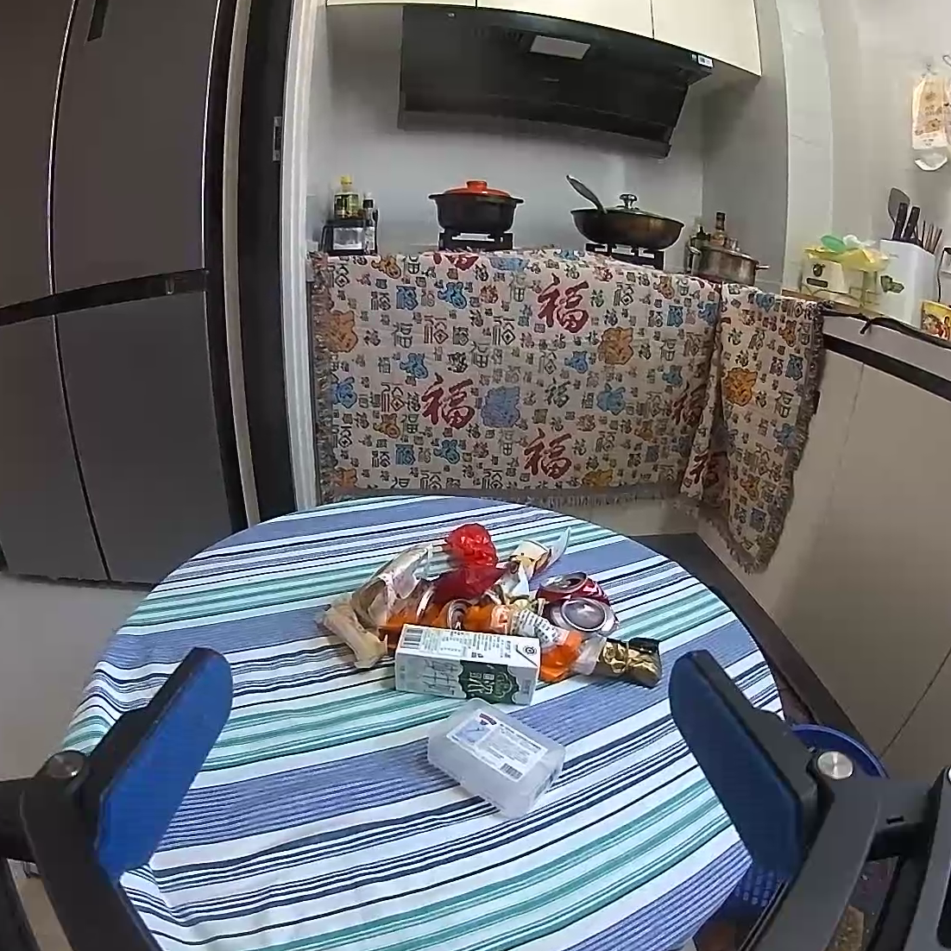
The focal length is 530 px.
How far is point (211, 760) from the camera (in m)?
0.32
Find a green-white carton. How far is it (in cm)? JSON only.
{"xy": [465, 664], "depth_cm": 39.2}
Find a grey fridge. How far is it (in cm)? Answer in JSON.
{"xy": [88, 286], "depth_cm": 86.7}
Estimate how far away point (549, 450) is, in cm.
118.3
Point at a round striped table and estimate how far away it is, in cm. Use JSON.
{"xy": [321, 839], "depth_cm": 27.8}
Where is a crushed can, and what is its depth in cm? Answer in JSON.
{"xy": [580, 601], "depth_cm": 49.7}
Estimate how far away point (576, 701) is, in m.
0.41
